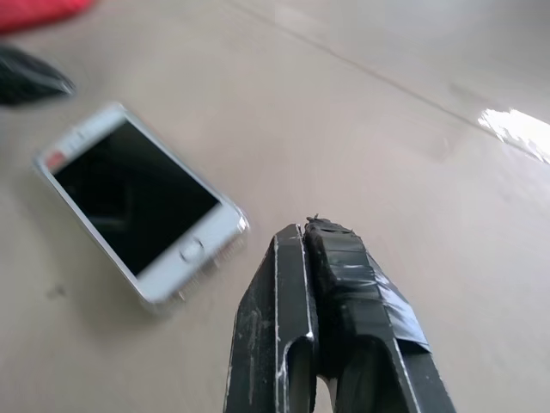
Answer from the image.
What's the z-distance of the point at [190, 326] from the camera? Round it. About 15 centimetres.
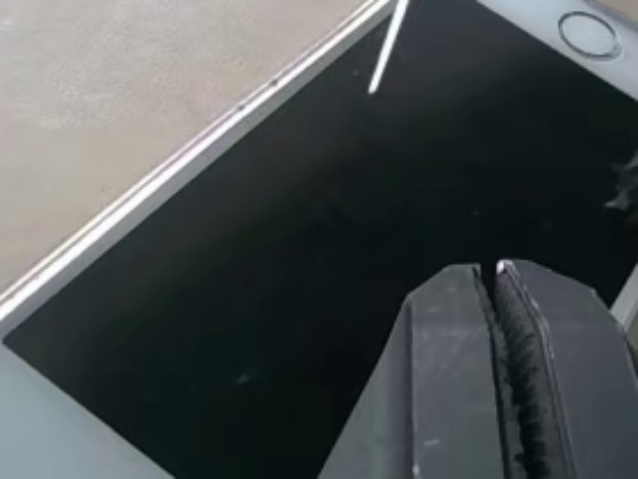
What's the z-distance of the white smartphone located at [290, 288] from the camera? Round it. About 11 centimetres.
